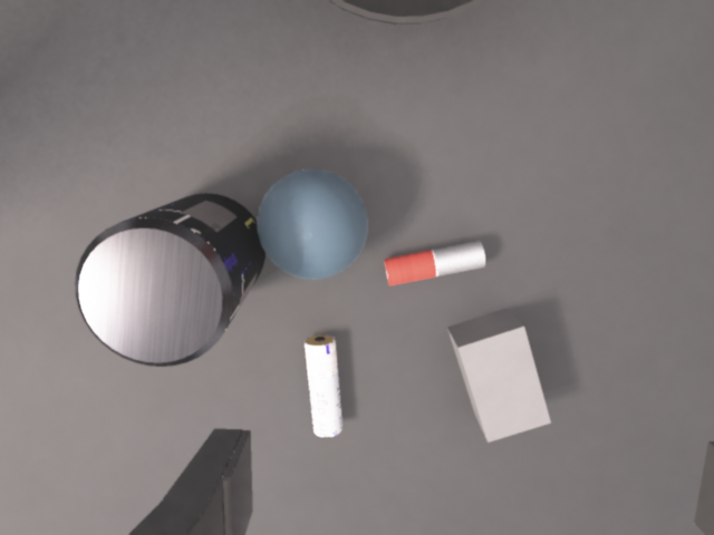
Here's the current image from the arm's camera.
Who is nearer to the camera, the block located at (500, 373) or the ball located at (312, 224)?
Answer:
Between the block located at (500, 373) and the ball located at (312, 224), the one that comes first in depth is the ball.
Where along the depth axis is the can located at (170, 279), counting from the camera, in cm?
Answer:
The can located at (170, 279) sits 23.3 cm from the camera.
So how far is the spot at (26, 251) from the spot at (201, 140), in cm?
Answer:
The direct distance between the spot at (26, 251) and the spot at (201, 140) works out to 14.3 cm.
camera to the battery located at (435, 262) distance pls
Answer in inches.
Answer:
The estimated depth of the battery located at (435, 262) from the camera is 12.9 in.
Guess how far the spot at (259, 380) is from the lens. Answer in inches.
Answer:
The distance between the lens and the spot at (259, 380) is 14.5 in.
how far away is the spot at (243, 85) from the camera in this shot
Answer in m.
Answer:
Looking through the camera, the spot at (243, 85) is about 0.316 m away.
